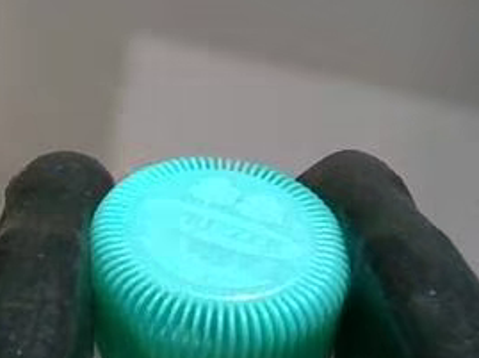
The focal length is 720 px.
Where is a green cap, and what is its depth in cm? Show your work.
Pixel: (219, 260)
Opposite edges: (95, 291), (344, 291)
Apparent size = 344 - 95 = 249 px
Actual size ~ 2.6 cm
Depth = focal length * actual size / apparent size = 720 * 2.6 / 249 = 7.5 cm
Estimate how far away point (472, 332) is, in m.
0.063
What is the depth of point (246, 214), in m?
0.082
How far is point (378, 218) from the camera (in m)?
0.079
